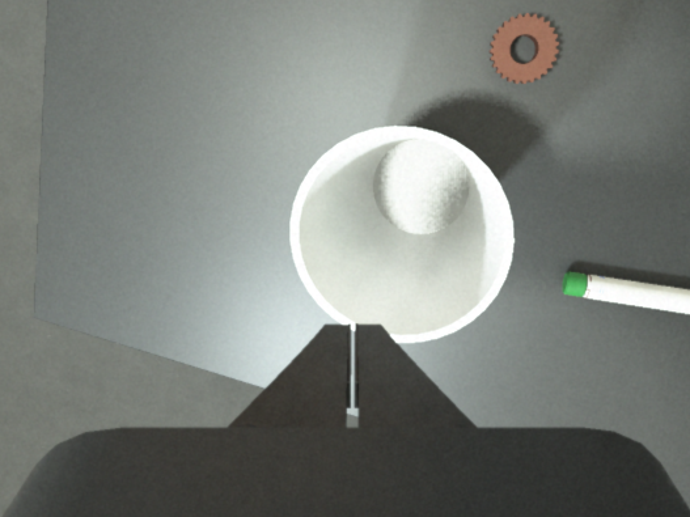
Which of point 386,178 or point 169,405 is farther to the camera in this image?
point 169,405

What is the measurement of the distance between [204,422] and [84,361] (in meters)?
0.35

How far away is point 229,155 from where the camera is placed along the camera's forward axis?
33.5cm

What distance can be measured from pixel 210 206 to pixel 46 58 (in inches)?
4.96

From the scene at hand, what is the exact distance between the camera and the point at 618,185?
0.30 m

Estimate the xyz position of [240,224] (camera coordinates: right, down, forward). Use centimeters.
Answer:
(-6.3, -2.0, 34.7)

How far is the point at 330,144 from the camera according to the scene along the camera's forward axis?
321 mm

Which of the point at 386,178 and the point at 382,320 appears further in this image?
the point at 386,178

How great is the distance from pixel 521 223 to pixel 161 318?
23.4 centimetres

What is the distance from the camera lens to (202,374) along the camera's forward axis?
4.727 feet

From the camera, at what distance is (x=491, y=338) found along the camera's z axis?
33.7 cm

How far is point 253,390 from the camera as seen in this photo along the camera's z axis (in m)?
1.43

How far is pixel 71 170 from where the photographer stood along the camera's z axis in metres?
0.36

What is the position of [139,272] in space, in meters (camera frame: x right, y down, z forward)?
(-0.131, 0.009, 0.372)

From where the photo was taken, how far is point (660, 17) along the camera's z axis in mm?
270

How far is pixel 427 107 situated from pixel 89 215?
22.0 cm
